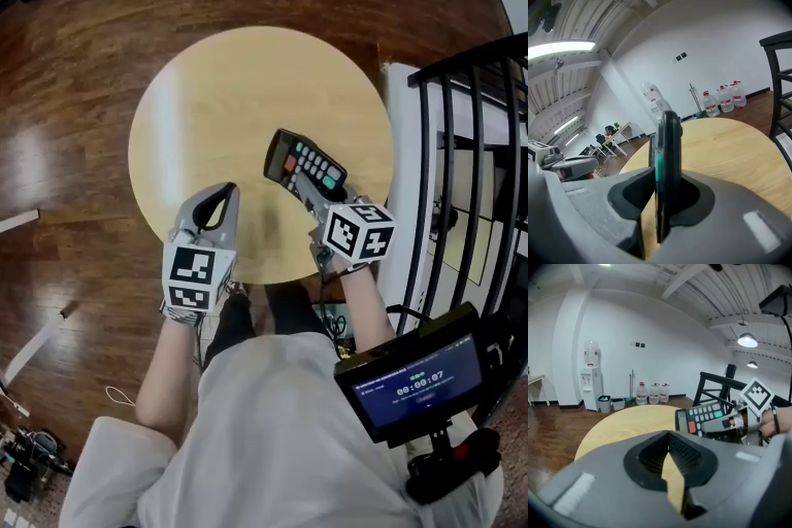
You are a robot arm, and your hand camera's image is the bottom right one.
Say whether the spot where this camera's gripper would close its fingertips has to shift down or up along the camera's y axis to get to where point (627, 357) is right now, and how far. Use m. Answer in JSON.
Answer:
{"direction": "up", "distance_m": 0.865}

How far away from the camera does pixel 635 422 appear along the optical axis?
0.326 meters

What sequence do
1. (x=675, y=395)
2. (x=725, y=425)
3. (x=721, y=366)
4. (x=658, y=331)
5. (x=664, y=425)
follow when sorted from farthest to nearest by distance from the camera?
(x=721, y=366), (x=675, y=395), (x=658, y=331), (x=664, y=425), (x=725, y=425)

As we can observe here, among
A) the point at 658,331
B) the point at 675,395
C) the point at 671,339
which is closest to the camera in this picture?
the point at 658,331

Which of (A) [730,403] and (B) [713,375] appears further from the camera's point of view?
(B) [713,375]

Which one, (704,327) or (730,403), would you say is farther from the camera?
(704,327)

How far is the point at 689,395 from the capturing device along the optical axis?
108.62 inches

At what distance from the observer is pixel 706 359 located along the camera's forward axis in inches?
96.17

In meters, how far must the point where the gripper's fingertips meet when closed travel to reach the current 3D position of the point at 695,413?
0.121

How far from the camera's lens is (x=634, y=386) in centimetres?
181.1

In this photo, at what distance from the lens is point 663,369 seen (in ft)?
6.389

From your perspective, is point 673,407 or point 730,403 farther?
point 730,403

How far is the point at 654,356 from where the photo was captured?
1.717 m

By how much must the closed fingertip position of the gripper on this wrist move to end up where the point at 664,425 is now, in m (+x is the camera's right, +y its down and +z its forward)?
(0.002, 0.079, 0.222)

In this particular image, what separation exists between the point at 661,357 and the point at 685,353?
80.6 cm

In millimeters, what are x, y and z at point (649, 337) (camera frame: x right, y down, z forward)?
(-254, -1300, 1483)

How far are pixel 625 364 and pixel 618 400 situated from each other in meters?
0.769

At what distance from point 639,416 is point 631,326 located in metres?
1.827

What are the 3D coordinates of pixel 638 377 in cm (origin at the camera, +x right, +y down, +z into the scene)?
(-50.0, -42.4, 176.1)

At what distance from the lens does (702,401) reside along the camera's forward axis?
38.75 inches

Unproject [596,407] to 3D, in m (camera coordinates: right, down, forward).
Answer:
(-1.214, 0.235, 1.266)

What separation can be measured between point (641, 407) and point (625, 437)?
21.1 centimetres

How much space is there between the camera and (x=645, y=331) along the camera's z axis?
1393mm

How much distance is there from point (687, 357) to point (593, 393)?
8.027ft

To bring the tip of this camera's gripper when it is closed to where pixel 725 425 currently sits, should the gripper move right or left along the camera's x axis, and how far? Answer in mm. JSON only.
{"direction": "right", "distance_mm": 115}

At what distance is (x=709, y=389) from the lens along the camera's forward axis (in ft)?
3.327

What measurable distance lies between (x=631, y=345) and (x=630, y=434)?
1.731 metres
